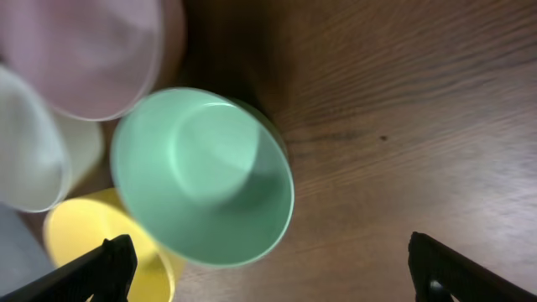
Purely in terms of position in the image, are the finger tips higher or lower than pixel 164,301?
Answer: In the image, the finger tips appear higher than pixel 164,301.
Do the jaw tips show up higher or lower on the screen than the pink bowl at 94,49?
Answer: The jaw tips are lower in the photo.
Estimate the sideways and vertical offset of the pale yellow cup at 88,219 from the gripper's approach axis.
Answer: To center the pale yellow cup at 88,219 on the tool axis, the gripper moves 13.9 centimeters to the left and 6.6 centimeters down.
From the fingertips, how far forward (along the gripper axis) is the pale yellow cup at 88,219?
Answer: 9.6 centimeters from the fingertips.
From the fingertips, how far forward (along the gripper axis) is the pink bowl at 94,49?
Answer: 14.9 centimeters from the fingertips.
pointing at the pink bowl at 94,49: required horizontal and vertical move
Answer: That's 13.3 centimeters to the left and 5.5 centimeters up.
